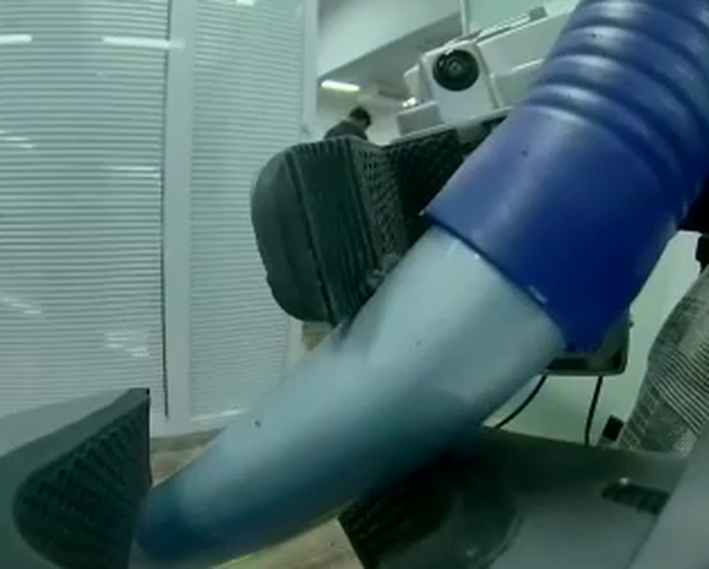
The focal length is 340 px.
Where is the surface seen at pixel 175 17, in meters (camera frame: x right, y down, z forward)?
(-0.504, -0.841, 0.764)

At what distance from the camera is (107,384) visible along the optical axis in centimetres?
99.9

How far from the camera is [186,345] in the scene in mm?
1126

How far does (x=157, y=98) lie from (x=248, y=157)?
362 millimetres

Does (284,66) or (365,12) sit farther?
(365,12)

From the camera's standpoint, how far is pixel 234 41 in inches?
35.66

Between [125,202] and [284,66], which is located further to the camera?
[284,66]

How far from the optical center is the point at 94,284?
0.877 meters

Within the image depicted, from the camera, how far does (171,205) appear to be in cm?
94.8

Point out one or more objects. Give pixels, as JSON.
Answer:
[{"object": "mop handle", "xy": [370, 381]}]

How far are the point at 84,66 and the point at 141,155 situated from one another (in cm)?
33.7

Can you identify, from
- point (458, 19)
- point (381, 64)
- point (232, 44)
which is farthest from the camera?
point (381, 64)

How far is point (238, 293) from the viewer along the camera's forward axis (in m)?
1.190

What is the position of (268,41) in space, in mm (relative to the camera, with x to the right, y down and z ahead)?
(-245, -829, 972)

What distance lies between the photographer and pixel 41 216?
0.719 metres

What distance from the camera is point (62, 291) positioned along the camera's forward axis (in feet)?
2.687

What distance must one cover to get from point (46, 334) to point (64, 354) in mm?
97

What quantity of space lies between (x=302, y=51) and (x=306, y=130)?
11.61 inches
